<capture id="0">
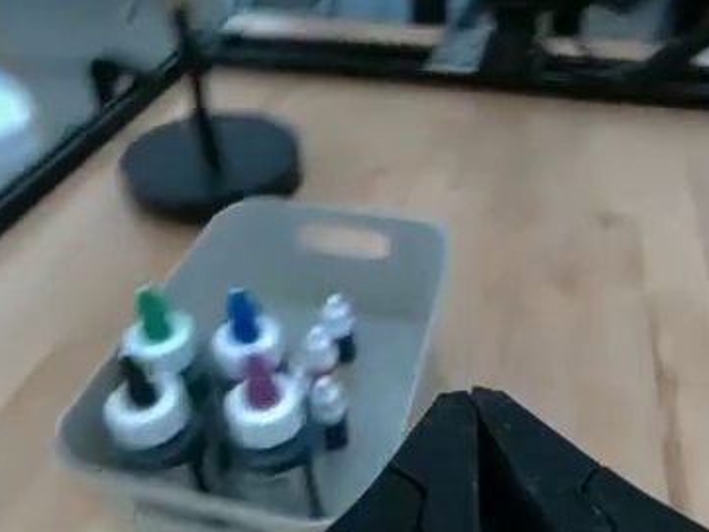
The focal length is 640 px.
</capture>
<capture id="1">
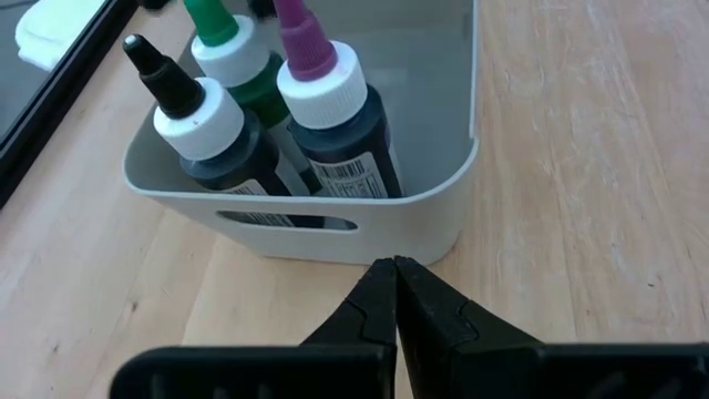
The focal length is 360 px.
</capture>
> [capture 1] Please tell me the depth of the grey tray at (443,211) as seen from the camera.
about 0.119 m
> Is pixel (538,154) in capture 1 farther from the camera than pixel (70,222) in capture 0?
no
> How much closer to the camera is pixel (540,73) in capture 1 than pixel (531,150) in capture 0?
0.381 m
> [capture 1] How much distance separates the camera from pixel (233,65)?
about 0.133 m
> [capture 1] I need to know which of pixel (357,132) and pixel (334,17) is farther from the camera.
pixel (334,17)
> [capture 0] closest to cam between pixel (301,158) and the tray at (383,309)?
the tray at (383,309)
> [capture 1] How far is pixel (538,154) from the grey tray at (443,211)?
about 0.102 m
